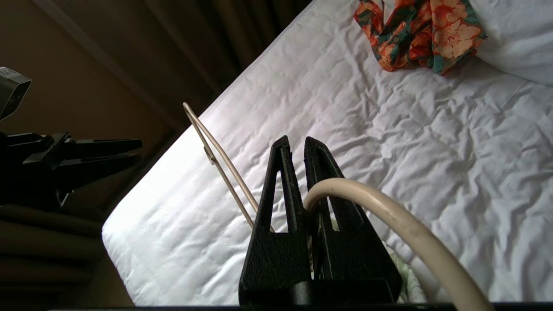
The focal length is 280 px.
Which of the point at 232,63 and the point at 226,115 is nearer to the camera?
the point at 226,115

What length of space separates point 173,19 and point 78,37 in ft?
1.543

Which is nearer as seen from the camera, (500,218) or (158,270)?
(500,218)

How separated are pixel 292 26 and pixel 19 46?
3.596ft

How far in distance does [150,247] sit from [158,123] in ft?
3.840

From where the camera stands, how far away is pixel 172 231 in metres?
0.742

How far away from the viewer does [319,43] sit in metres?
0.884

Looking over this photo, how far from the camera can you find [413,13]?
693 millimetres

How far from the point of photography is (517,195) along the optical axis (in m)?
0.552

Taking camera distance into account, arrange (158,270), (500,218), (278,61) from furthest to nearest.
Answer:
(278,61)
(158,270)
(500,218)

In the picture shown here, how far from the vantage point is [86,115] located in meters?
1.410

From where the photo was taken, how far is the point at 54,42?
46.22 inches

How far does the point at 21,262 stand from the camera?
47.66 inches

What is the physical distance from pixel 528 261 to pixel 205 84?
1.744 meters

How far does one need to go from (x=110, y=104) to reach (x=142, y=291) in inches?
44.59

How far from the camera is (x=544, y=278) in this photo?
1.588 ft

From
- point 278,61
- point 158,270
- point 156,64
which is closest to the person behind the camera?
point 158,270

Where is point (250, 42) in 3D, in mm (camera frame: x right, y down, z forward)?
(-152, -659, 1597)

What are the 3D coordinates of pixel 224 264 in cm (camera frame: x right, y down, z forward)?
(-12.9, 26.2, 66.9)

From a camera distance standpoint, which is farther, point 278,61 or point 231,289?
point 278,61

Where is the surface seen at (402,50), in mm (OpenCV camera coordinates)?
(329, -277, 722)

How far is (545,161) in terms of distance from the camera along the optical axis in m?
0.564

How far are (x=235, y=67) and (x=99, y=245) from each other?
1.343 meters
